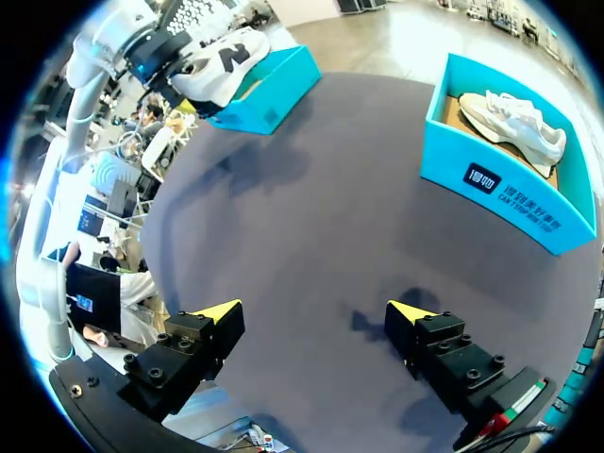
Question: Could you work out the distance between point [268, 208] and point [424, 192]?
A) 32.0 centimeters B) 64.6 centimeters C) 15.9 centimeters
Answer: A

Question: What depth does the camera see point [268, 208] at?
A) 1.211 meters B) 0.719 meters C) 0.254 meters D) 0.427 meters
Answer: D

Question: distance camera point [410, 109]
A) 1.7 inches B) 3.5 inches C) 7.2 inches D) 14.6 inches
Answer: D

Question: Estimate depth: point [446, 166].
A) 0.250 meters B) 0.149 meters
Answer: A

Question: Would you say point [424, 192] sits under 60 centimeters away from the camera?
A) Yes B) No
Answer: A

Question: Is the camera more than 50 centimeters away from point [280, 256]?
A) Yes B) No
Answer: B

